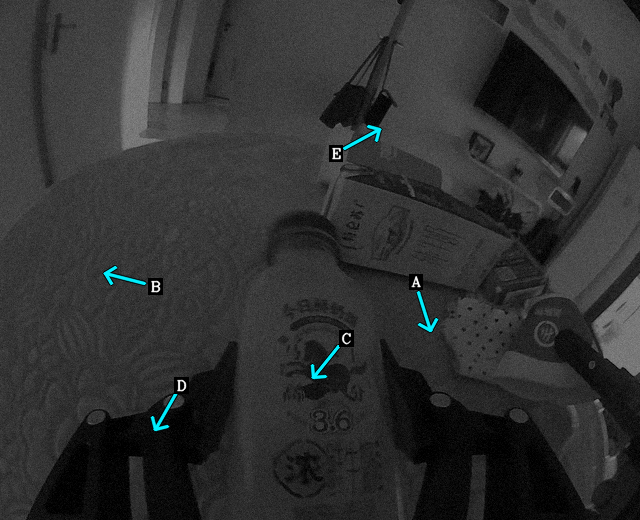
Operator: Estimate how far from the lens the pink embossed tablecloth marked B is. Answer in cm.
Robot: about 13 cm
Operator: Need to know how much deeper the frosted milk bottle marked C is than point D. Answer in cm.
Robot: about 3 cm
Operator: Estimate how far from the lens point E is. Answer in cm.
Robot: about 147 cm
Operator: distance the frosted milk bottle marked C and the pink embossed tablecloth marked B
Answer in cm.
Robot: about 13 cm
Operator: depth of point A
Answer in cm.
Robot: about 17 cm
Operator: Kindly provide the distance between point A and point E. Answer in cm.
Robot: about 155 cm
